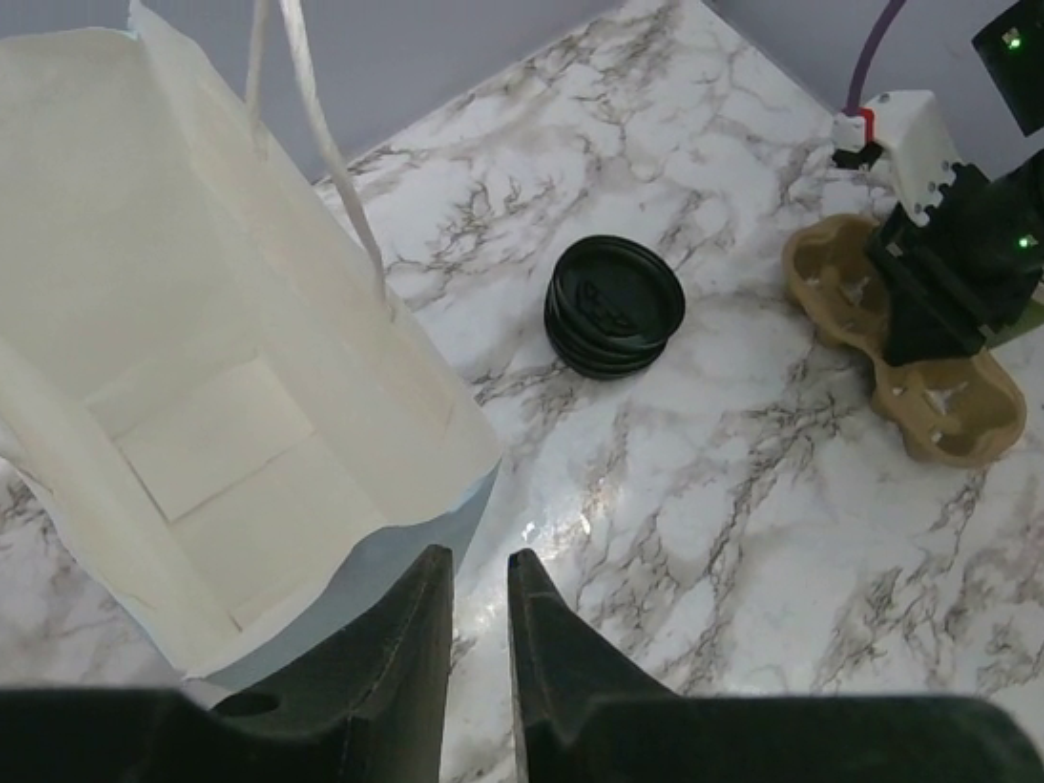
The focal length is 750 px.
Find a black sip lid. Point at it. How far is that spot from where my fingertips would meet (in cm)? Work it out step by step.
Where the fingertips would meet: at (478, 562), depth ≈ 14.9 cm
Black sip lid: at (613, 306), depth ≈ 51.1 cm
Forward = object depth - fingertip depth = 51.1 - 14.9 = 36.2 cm
Right of the fingertips ≈ 7.7 cm
Down from the fingertips ≈ -12.9 cm
Total distance = sqrt(forward^2 + right^2 + down^2) = sqrt(36.2^2 + 7.7^2 + (-12.9)^2) = 39.2 cm
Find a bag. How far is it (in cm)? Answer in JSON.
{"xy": [241, 430], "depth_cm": 48.7}
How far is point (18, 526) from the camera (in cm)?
44.6
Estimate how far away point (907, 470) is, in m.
0.556
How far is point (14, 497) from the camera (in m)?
0.451
